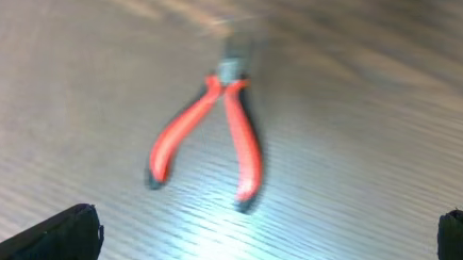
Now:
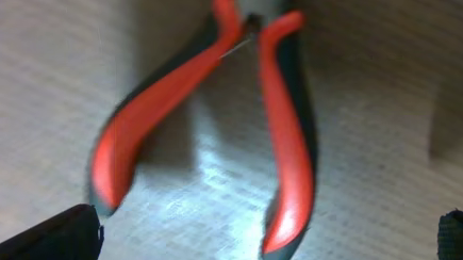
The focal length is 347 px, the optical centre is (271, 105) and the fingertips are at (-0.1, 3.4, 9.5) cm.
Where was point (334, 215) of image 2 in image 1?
[278, 186]
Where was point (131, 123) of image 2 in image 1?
[168, 137]
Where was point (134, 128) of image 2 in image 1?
[170, 140]
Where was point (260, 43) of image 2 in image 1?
[227, 93]
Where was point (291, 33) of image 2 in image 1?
[241, 87]
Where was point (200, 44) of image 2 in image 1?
[200, 96]
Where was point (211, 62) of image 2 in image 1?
[205, 103]
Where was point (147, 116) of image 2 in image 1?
[175, 132]
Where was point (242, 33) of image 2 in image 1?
[220, 91]
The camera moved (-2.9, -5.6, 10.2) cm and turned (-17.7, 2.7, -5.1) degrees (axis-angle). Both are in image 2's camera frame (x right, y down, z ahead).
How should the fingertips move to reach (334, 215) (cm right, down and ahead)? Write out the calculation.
In image 1: (278, 186)
Lens distortion: small
Corrected for the turn = (278, 186) rotated by (17.7, -2.7, 5.1) degrees = (259, 77)
Shift in y = 77 - 215 = -138 px
Pixels from centre = 77 - 105 = -28 px
Depth = (focal length * move down - pixels from centre * move ahead) / shift = (347 * (-5.6) - (-28) * 10.2) / (-138) = (-1943.2 - (-285.6)) / (-138) = -1657.6 / (-138) = 12.0 cm
Right of the camera = (x - centre x) * depth / focal length = (334 - 271) * 12.0 / 347 = 2.2 cm
Down from the camera = (y - centre y) * depth / focal length = (215 - 105) * 12.0 / 347 = 3.8 cm
Offset = (right, down, depth) - fingertips = (2.2, 3.8, 12.0) - (-0.1, 3.4, 9.5) = (2.3, 0.4, 2.5) cm
Is that point where the fingertips would close? no
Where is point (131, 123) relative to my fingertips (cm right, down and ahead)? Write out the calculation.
In image 1: (168, 137)
Lens distortion: small
Corrected for the turn = (168, 137) rotated by (17.7, -2.7, 5.1) degrees = (149, 18)
Shift in y = 18 - 123 = -105 px
Pixels from centre = 18 - 105 = -87 px
Depth = (focal length * move down - pixels from centre * move ahead) / shift = (347 * (-5.6) - (-87) * 10.2) / (-105) = (-1943.2 - (-887.4)) / (-105) = -1055.8 / (-105) = 10.1 cm
Right of the camera = (x - centre x) * depth / focal length = (131 - 271) * 10.1 / 347 = -4.1 cm
Down from the camera = (y - centre y) * depth / focal length = (123 - 105) * 10.1 / 347 = 0.5 cm
Offset = (right, down, depth) - fingertips = (-4.1, 0.5, 10.1) - (-0.1, 3.4, 9.5) = (-4.0, -2.9, 0.6) cm
Is that point where the fingertips would close? no
